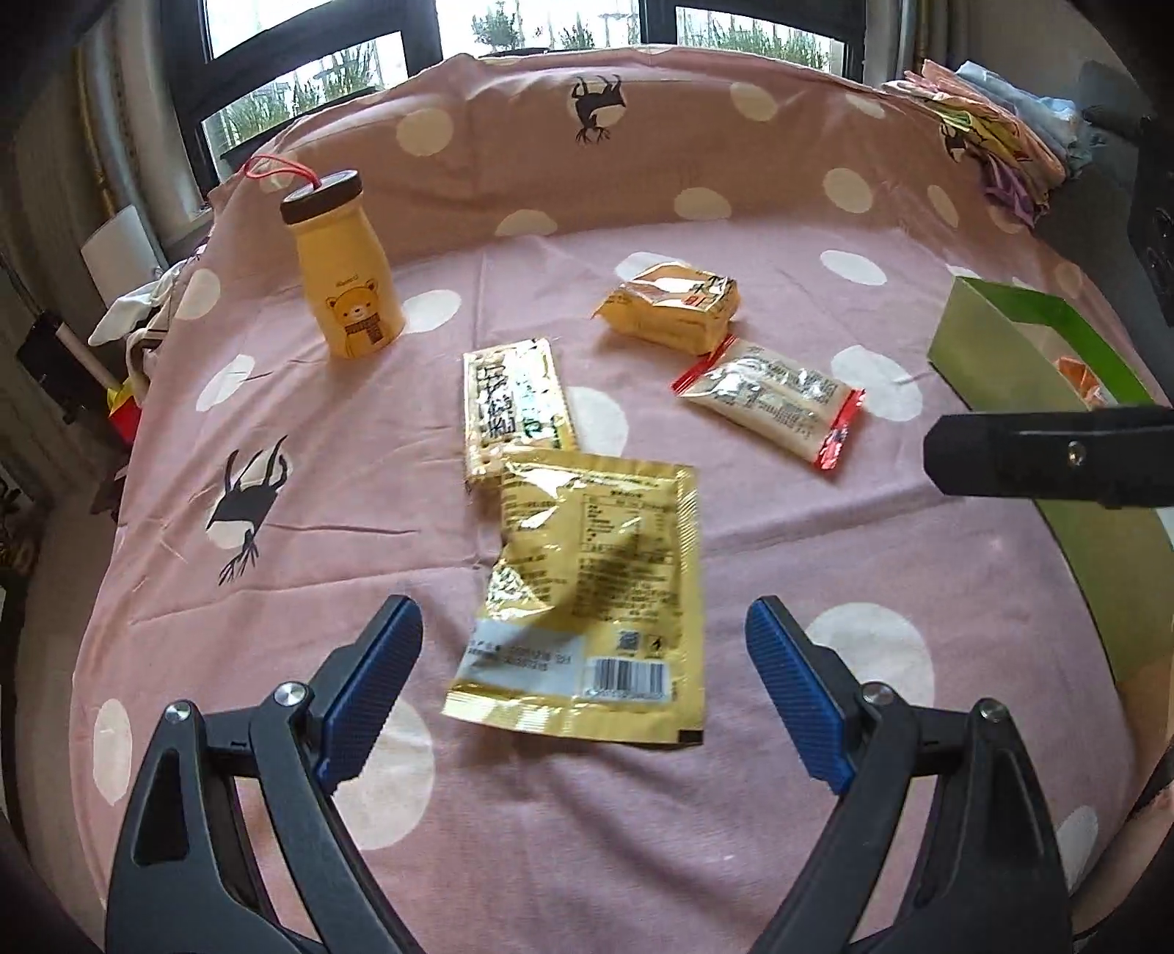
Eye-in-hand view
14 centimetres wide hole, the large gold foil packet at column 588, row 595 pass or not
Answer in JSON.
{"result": true}

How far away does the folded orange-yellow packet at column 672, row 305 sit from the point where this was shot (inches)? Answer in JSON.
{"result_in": 10.0}

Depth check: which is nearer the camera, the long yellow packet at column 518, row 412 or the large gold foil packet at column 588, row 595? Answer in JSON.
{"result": "large gold foil packet"}

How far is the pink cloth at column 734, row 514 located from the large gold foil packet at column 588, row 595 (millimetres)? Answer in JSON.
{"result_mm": 77}

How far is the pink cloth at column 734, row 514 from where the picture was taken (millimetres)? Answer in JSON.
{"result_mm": 194}

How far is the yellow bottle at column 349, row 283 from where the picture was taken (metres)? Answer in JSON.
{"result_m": 0.262}

